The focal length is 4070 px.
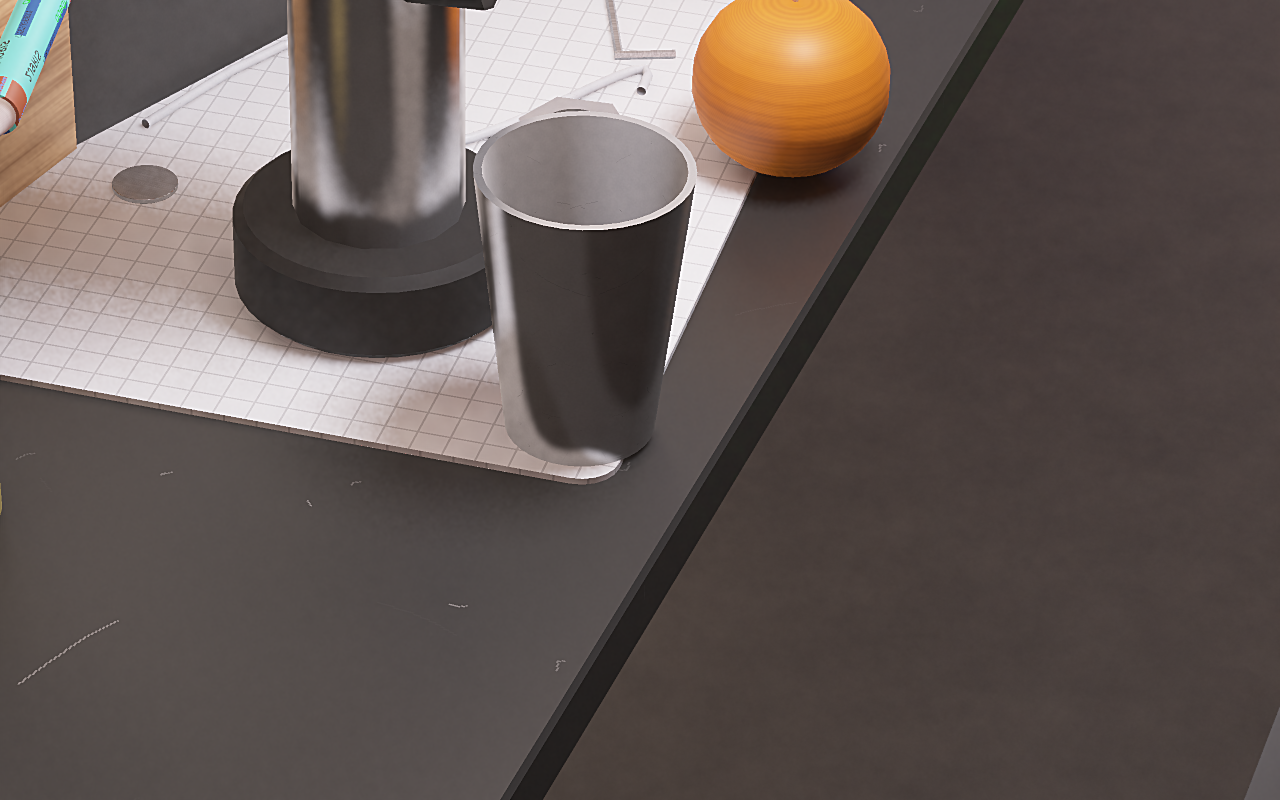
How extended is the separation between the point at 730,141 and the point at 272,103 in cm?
19.2

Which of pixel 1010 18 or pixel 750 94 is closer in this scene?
pixel 750 94

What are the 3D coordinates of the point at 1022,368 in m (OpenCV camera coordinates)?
(0.275, -0.023, 2.923)

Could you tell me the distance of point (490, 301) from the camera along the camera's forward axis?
1406 millimetres

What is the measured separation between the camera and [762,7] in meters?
1.551

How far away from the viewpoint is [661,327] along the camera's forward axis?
1401 millimetres

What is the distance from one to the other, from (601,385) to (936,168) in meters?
1.768

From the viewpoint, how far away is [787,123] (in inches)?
60.64

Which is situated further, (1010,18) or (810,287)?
(1010,18)

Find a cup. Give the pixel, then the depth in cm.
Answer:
(582, 280), 136.7 cm

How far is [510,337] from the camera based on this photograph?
1.399m

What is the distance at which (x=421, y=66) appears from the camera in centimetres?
143.2

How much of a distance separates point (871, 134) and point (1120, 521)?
49.11 inches

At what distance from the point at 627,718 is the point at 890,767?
171 mm

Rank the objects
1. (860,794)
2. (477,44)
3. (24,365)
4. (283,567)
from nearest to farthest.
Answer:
(283,567) < (24,365) < (477,44) < (860,794)

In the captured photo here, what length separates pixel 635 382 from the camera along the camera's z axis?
1.406 metres

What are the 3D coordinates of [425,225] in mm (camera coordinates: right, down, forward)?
(-78, -63, 1471)

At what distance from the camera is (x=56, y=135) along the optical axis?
1.569m
